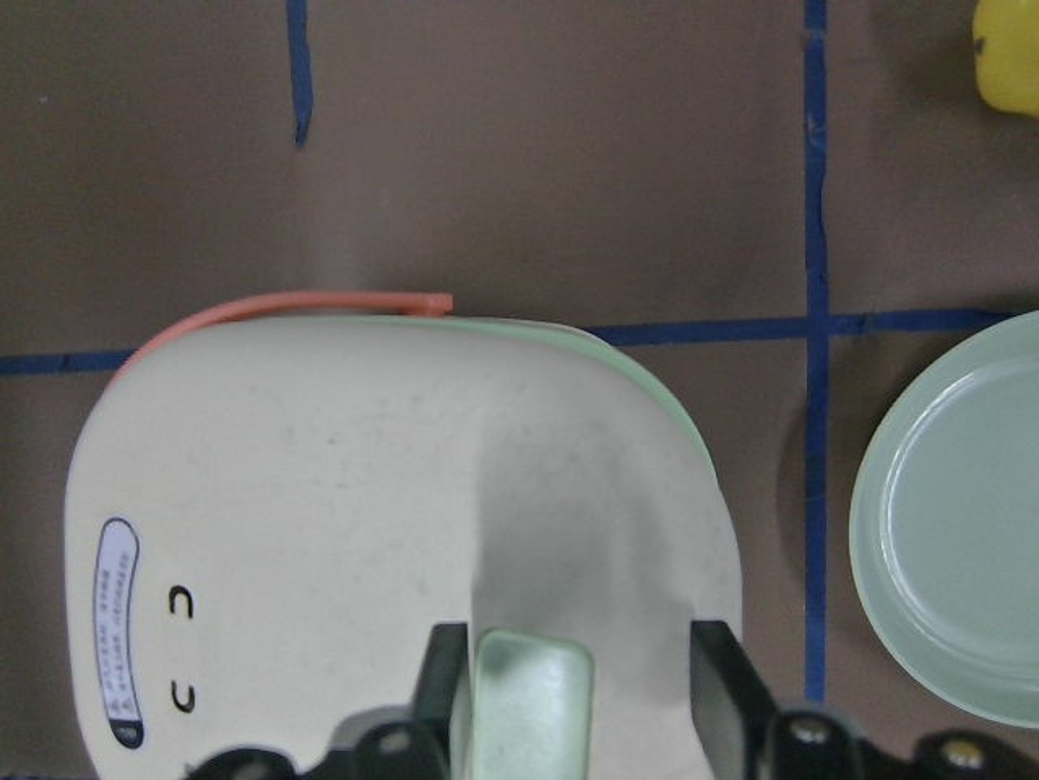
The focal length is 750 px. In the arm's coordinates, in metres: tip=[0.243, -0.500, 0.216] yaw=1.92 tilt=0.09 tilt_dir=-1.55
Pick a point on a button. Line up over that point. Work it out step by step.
Button: at (530, 707)
Going straight down, the gripper lands at: (580, 654)
Error right in the picture: about -0.011 m
Error up in the picture: about -0.010 m
Picture right, in the arm's axes = (cos(yaw), sin(yaw)) = (cos(1.92), sin(1.92)) = (-0.342, 0.940)
Picture up, in the arm's axes = (-sin(yaw), cos(yaw)) = (-0.940, -0.342)
Move = error right * picture right + error up * picture up = -0.011 * (-0.342, 0.940) + (-0.010) * (-0.940, -0.342) = (0.013, -0.007) m
Goal = tip + move = (0.243, -0.500) + (0.013, -0.007) = (0.256, -0.507) m
Length of the move = sqrt(0.013^2 + (-0.007)^2) = 0.015 m
Lined up already (within 0.02 m)? 0.015 < 0.02, so yes
